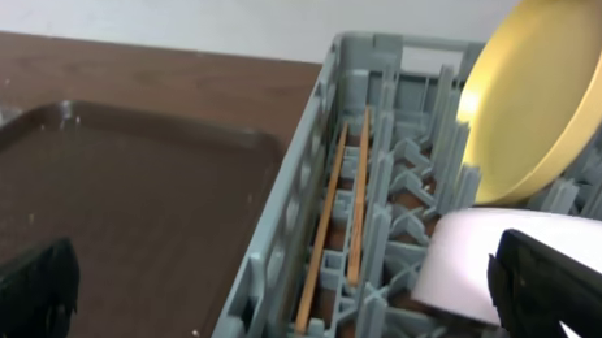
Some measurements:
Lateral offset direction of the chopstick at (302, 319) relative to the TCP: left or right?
right

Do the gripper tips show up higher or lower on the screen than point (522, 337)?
higher

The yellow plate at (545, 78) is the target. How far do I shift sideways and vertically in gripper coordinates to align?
19.7 cm right / 3.2 cm down

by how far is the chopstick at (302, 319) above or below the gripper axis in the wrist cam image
14.2 cm down

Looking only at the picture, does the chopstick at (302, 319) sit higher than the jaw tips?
no

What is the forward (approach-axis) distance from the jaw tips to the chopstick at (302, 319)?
about 10.5 cm

